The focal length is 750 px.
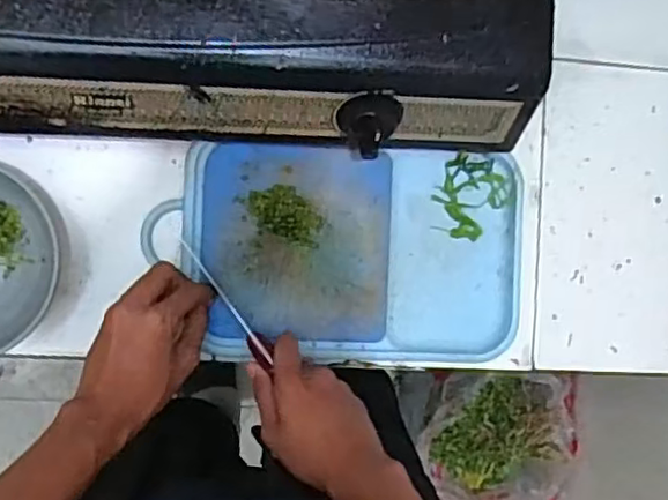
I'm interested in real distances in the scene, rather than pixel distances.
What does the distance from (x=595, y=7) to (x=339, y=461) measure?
1.612 feet

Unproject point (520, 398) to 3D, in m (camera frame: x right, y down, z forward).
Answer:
(0.283, 0.227, 1.137)

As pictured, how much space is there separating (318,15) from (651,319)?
435 mm

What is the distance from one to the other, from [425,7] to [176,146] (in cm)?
24.3

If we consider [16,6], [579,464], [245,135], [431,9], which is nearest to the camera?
[16,6]

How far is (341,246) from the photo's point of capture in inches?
26.00

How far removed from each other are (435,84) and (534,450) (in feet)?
2.376

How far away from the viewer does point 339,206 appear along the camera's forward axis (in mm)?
662

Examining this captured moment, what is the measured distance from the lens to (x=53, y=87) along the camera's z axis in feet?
1.857

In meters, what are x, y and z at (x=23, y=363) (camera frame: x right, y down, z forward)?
(-0.576, 0.210, 1.377)

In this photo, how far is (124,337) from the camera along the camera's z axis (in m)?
0.547

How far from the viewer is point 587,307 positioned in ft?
2.377

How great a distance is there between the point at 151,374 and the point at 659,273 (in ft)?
1.620

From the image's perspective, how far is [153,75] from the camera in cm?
55.2

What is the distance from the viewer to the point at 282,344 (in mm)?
612

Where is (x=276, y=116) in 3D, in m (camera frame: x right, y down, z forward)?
(-0.046, -0.107, 0.605)

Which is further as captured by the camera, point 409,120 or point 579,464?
point 579,464

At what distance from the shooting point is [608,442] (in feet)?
3.632

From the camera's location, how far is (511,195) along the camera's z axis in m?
0.700

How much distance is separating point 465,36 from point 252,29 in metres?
0.164

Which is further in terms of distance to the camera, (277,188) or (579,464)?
(579,464)

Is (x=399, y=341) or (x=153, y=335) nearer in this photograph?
(x=153, y=335)

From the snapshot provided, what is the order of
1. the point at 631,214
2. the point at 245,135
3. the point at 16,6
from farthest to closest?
the point at 631,214 > the point at 245,135 > the point at 16,6
